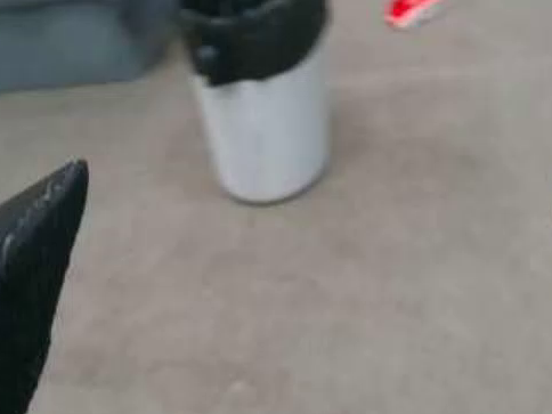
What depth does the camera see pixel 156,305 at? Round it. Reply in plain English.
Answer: Around 79 centimeters.
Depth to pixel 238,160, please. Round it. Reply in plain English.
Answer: 88 centimeters, roughly.
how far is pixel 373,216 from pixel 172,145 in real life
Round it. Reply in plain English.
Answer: They're about 43 centimeters apart.
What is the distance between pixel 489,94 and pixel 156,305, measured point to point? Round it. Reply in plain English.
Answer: 65 centimeters
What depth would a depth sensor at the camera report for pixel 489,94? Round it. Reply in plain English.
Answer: Depth: 103 centimeters.
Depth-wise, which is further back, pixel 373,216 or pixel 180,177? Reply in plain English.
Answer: Farther: pixel 180,177
